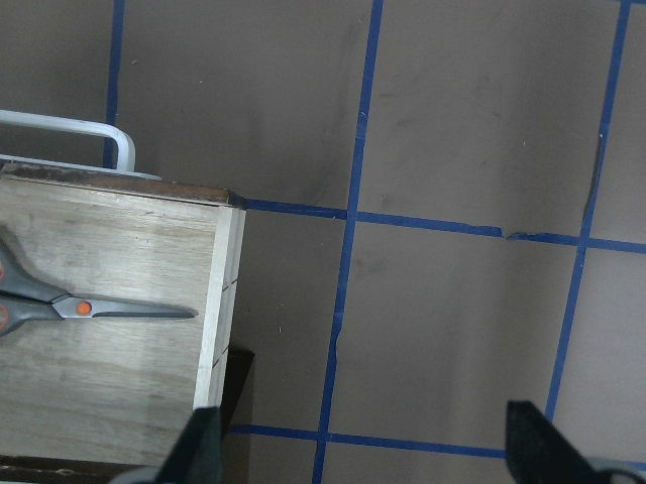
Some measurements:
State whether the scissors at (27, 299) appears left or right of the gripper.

Left for the scissors at (27, 299).

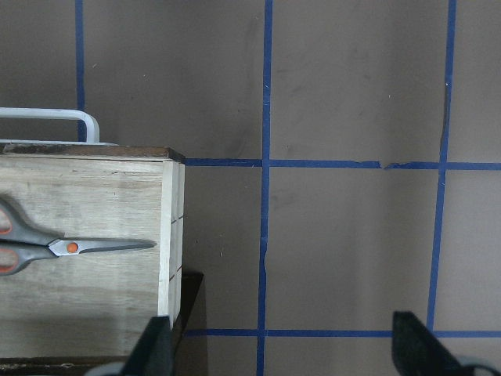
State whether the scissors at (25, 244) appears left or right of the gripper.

Left for the scissors at (25, 244).

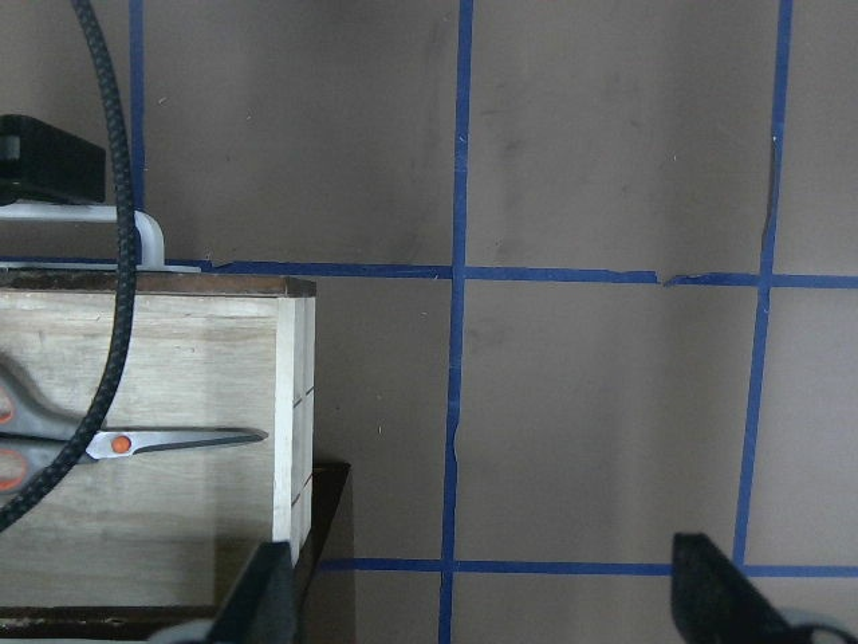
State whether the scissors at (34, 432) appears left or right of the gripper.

Left for the scissors at (34, 432).

